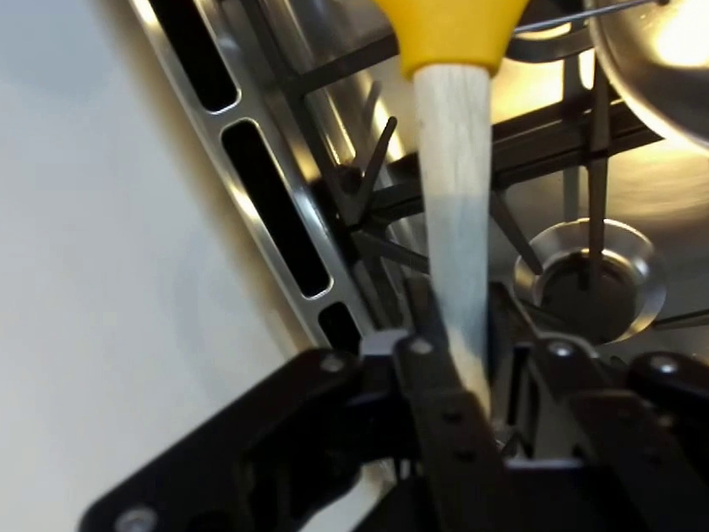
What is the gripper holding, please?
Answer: A utensil's pale handle
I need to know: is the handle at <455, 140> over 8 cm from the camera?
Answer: Yes
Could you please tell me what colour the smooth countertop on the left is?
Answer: The countertop on the left is white.
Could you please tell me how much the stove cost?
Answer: The photo can't show its price.
